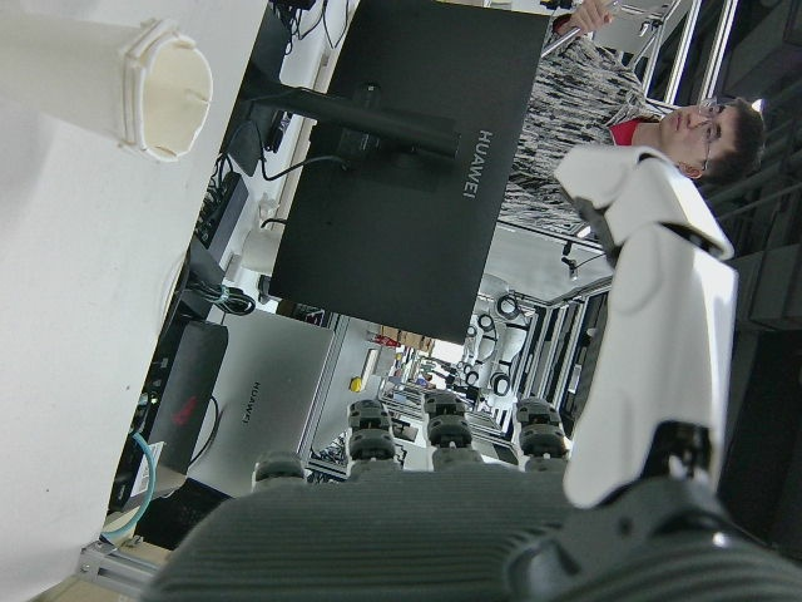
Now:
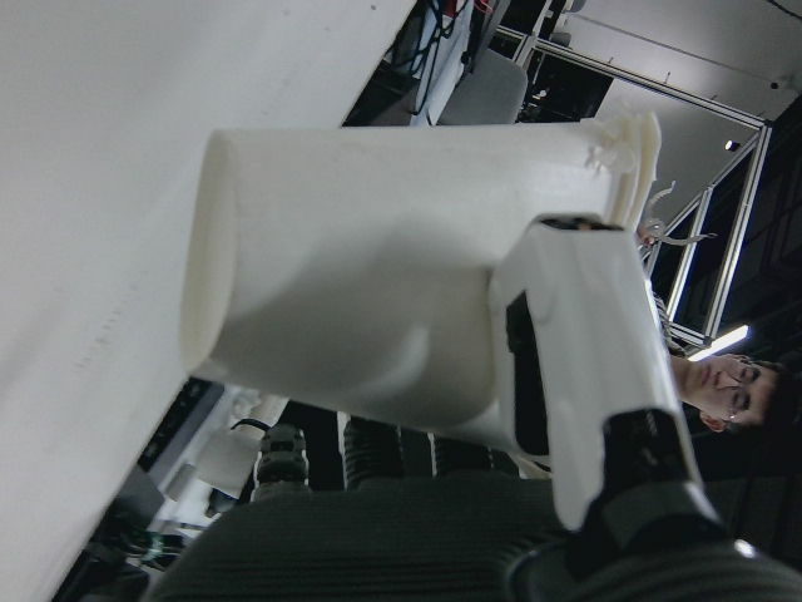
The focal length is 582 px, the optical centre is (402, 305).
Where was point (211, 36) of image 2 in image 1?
out of view
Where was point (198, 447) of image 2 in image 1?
[232, 244]
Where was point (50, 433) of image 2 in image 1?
[134, 190]
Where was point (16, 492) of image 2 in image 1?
[125, 225]
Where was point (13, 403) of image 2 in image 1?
[112, 166]
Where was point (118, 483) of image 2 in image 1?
[180, 235]
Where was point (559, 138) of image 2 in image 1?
out of view
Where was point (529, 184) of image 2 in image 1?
out of view
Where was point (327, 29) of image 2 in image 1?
out of view
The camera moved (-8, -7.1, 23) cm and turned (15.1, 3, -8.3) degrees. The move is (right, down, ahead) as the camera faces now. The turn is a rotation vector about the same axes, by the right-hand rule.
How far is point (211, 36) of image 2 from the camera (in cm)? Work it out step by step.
Match in image 1: out of view, so can't triangulate
Depth by eye: about 30.6 cm
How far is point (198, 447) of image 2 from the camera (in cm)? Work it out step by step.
Match in image 1: (232, 244)
Lens distortion: small
Without the rotation = (232, 244) rotated by (-15.1, -3, 8.3) degrees = (198, 371)
Disparity in y = 371 - 447 = -76 px
Pixels from centre = 371 - 305 = 66 px
Depth = (focal length * move down - pixels from centre * move ahead) / disparity = (582 * (-7.1) - 66 * 23) / (-76) = (-4132.2 - 1518) / (-76) = -5650.2 / (-76) = 74.3 cm
